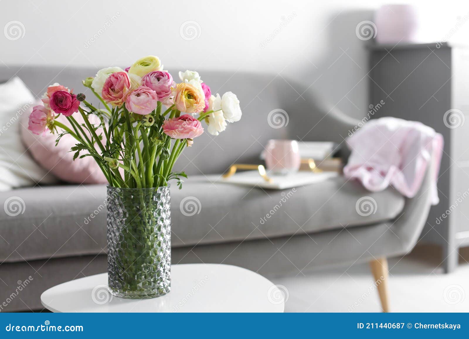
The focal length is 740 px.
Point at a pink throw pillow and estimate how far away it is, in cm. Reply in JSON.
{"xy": [60, 154], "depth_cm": 201.6}
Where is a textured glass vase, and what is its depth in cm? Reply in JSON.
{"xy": [138, 242], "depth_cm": 135.2}
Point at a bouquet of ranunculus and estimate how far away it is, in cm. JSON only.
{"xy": [137, 119], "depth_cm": 133.2}
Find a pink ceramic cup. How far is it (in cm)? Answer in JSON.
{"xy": [282, 156], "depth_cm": 228.1}
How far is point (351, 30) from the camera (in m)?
3.00
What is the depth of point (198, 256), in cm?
193.9
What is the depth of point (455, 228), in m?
2.60
